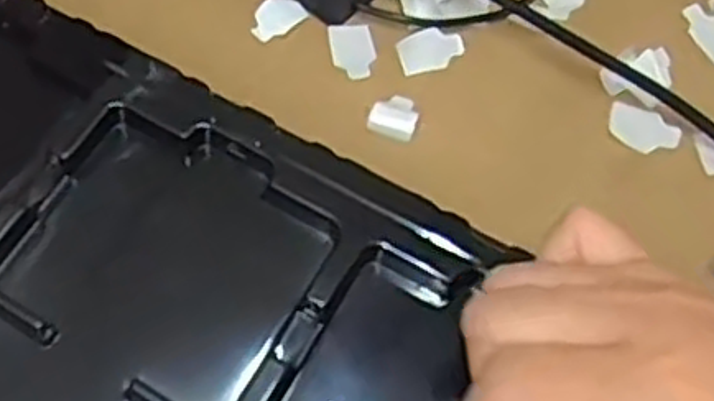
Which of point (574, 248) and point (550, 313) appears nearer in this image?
point (550, 313)

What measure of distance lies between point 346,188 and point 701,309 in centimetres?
12.3

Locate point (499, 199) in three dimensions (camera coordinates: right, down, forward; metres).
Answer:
(0.054, -0.001, 0.392)

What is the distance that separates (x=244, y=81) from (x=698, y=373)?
215 mm

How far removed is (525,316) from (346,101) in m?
0.151

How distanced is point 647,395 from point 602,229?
0.069 metres

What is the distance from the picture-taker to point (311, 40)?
1.379 feet

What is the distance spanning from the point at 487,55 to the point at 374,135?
6.4cm

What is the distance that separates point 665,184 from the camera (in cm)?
40.3

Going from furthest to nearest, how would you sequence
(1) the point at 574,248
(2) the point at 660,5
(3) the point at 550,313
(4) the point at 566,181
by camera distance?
(2) the point at 660,5, (4) the point at 566,181, (1) the point at 574,248, (3) the point at 550,313

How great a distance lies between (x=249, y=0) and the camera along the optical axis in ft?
1.403

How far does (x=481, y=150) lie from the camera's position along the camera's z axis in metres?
0.400

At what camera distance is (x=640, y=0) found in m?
0.441

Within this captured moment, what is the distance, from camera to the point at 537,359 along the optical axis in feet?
0.916

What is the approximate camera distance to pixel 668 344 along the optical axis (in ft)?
0.877

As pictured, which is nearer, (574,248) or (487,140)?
(574,248)

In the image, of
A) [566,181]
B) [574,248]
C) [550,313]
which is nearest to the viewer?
[550,313]

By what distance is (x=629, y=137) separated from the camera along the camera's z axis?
40.7 cm

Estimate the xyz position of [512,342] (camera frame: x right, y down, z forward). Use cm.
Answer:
(4.2, 3.9, 28.5)

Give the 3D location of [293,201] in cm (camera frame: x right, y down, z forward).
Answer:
(-2.3, 0.0, 34.8)

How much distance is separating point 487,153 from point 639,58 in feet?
0.257

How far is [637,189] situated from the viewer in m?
0.401
